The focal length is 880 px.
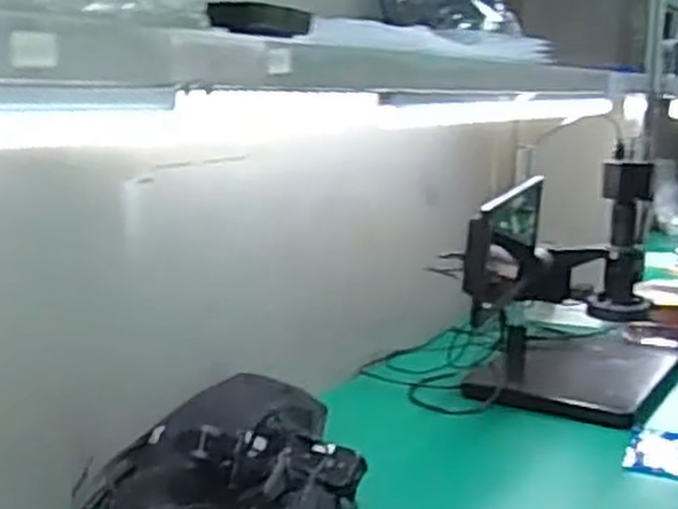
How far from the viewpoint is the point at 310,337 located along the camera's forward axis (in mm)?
1360

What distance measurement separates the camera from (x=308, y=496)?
926 millimetres

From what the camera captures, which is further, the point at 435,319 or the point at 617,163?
the point at 435,319

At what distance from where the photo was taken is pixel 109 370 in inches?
39.17

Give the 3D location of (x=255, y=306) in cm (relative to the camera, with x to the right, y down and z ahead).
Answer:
(-11.7, 7.4, 123.9)

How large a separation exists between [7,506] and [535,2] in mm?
1524

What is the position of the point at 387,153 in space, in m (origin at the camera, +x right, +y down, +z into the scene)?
(0.077, -0.162, 1.421)

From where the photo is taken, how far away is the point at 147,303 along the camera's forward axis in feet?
3.419

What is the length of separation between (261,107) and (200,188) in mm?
140

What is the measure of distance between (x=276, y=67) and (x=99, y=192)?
13.72 inches

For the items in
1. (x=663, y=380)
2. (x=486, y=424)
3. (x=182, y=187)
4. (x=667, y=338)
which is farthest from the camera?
(x=667, y=338)

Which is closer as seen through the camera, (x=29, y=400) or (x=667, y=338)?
(x=29, y=400)

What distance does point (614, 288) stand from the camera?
142.8cm

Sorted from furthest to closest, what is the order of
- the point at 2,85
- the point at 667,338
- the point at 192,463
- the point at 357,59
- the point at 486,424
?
the point at 667,338 → the point at 486,424 → the point at 192,463 → the point at 357,59 → the point at 2,85

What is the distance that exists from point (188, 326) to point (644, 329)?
0.984 m

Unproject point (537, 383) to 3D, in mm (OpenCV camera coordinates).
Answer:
(322, 210, 1446)

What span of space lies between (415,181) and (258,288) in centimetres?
40.8

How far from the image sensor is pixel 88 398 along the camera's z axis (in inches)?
38.13

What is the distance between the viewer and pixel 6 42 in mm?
467

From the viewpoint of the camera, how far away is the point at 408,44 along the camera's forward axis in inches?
35.37

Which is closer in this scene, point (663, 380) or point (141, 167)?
point (141, 167)

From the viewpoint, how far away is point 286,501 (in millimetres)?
894

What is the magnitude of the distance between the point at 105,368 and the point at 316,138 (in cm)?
47.0
